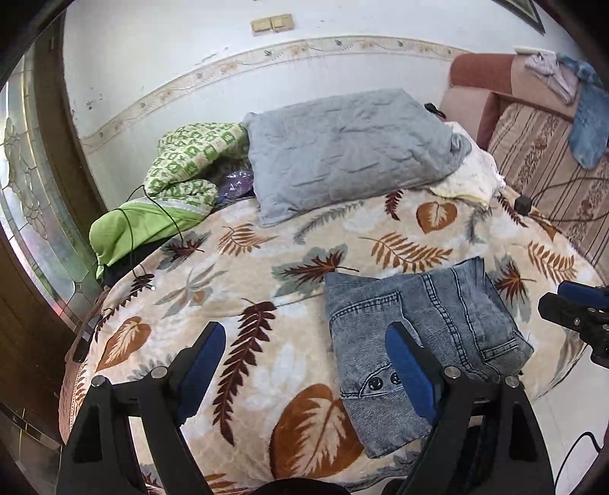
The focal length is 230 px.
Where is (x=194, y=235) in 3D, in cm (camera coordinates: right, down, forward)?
(-31.1, -7.5, 61.4)

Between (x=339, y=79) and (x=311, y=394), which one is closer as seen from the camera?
(x=311, y=394)

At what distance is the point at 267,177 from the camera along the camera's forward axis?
0.581m

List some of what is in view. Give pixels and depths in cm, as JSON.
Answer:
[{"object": "faded blue denim jeans", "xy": [423, 335], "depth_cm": 21.9}, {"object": "leaf-patterned blanket", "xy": [228, 273], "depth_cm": 45.7}]

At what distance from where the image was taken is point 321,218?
57.1 cm

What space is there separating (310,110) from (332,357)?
66.6cm

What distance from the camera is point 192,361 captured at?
7.8 cm

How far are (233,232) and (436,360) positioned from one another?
1.833 feet

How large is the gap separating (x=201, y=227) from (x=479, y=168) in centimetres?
82.6

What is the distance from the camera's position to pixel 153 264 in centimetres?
52.3

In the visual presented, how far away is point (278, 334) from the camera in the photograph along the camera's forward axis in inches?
12.69

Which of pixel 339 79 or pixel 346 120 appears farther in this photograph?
pixel 339 79

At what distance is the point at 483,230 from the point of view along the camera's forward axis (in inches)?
14.91

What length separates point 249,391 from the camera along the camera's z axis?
0.840ft

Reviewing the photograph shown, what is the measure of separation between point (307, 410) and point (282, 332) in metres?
0.121

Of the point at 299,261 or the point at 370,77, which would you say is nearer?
the point at 299,261

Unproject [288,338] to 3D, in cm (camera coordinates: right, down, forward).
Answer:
(-2.1, 10.7, 31.4)

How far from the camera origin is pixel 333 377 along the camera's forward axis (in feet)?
0.844
